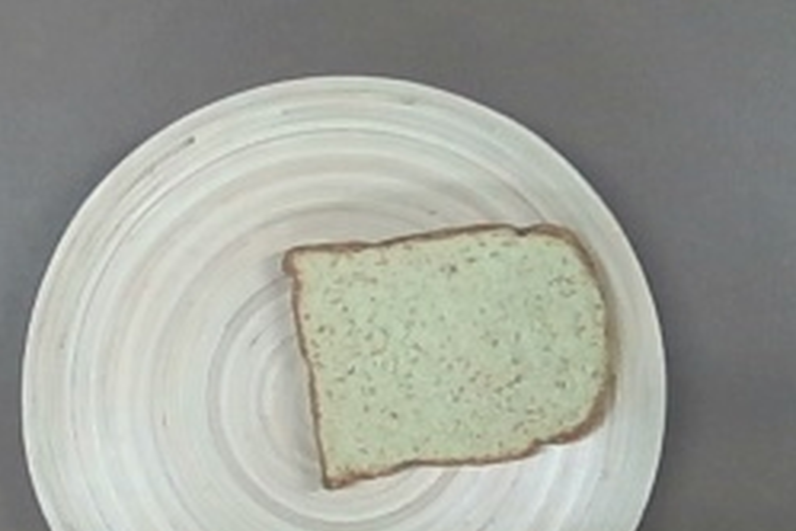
[request] i need the depth for the bread @ (458, 343)
(in cm)
[reply] 58.0 centimetres
[request] Is the breadth of the bread @ (458, 343) smaller than 10 centimetres? Write 1 for yes and 0 for no.
[reply] 0
